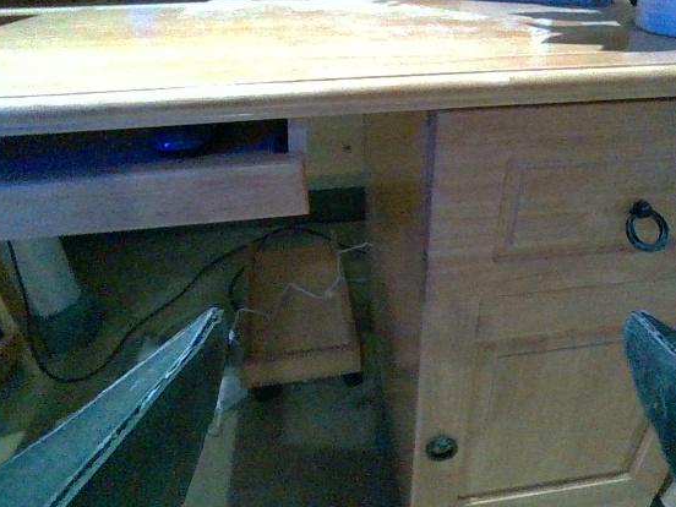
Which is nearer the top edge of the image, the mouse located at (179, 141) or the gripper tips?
the mouse located at (179, 141)
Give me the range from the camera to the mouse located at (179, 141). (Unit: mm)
361 mm
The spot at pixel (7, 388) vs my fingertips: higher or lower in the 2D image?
lower
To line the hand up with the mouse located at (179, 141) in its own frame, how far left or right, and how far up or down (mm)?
left: 159 mm and down: 61 mm
